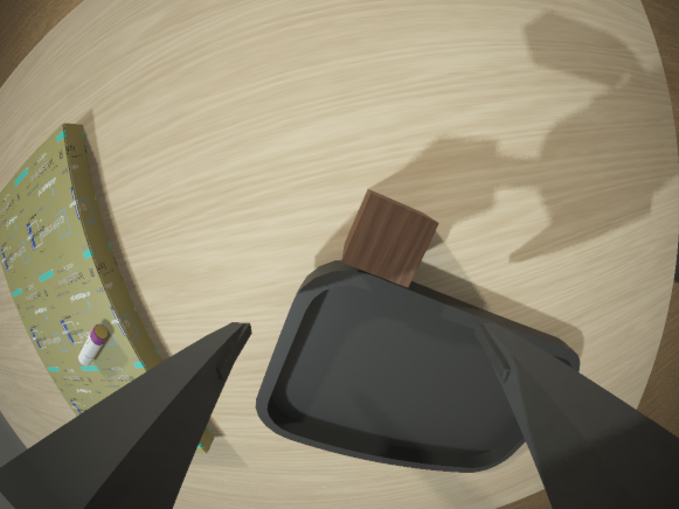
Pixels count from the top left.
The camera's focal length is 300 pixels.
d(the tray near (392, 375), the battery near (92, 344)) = 182 millimetres
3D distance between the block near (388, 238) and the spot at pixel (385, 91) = 68 millimetres
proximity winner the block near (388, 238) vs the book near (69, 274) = The block
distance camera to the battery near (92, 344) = 136 millimetres
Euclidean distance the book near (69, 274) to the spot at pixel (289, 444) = 184 millimetres
